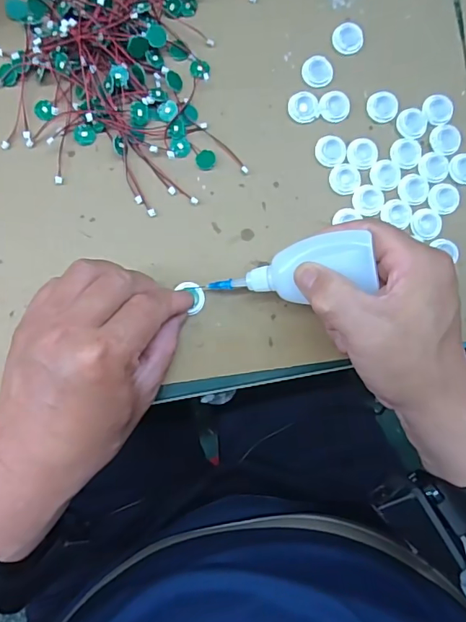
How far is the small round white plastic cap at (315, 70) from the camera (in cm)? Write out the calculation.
Opposite edges: (317, 55), (317, 88)
Real size ≈ 2.5 cm
Size in pixels = 88 - 55 = 33 px
Focal length ≈ 470 px
Depth = focal length × real size / size in pixels = 470 × 2.5 / 33 = 35.6 cm
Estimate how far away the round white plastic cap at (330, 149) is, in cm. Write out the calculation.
Opposite edges: (330, 135), (330, 168)
Real size ≈ 2.4 cm
Size in pixels = 168 - 135 = 33 px
Depth = focal length × real size / size in pixels = 470 × 2.4 / 33 = 34.2 cm
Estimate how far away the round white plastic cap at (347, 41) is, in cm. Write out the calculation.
Opposite edges: (347, 22), (347, 55)
Real size ≈ 2.5 cm
Size in pixels = 55 - 22 = 33 px
Depth = focal length × real size / size in pixels = 470 × 2.5 / 33 = 35.6 cm
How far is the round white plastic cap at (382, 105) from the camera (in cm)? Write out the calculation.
Opposite edges: (382, 91), (382, 124)
Real size ≈ 2.5 cm
Size in pixels = 124 - 91 = 33 px
Depth = focal length × real size / size in pixels = 470 × 2.5 / 33 = 35.6 cm
